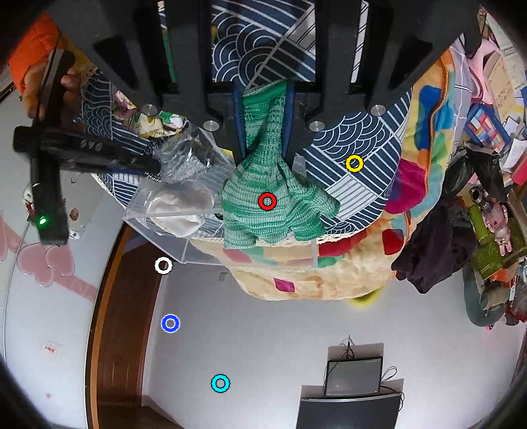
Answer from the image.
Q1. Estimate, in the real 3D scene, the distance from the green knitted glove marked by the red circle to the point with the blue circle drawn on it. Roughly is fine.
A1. 2325 mm.

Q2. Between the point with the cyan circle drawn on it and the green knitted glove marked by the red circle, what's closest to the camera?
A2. The green knitted glove marked by the red circle.

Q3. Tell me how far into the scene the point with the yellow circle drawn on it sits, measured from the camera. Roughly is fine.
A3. 210 mm.

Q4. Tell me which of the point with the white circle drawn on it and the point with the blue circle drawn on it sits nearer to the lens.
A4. The point with the blue circle drawn on it.

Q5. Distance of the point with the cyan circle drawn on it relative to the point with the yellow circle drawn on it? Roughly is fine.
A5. 1907 mm.

